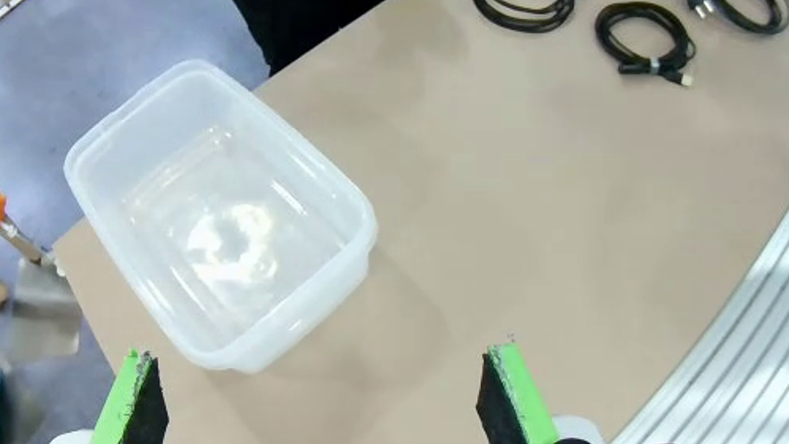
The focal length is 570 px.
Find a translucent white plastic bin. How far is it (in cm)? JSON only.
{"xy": [241, 236], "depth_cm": 63.7}
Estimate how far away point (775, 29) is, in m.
0.62
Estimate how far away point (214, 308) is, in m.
0.60
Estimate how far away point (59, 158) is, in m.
2.13
